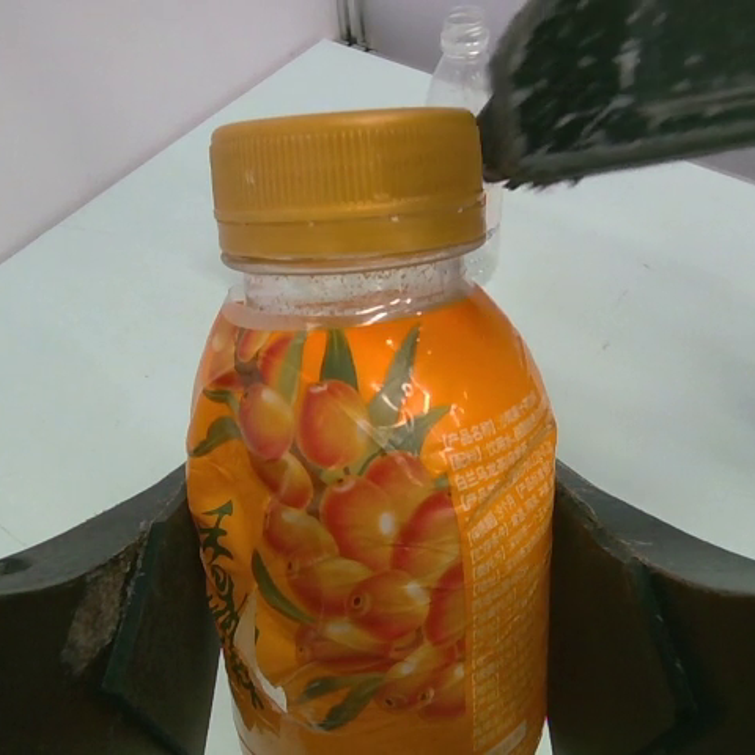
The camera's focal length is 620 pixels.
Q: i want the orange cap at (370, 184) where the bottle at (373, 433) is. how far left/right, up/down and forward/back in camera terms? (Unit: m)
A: 0.000 metres to the right / 0.034 metres down / 0.001 metres forward
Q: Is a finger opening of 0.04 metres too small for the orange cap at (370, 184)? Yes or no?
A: no
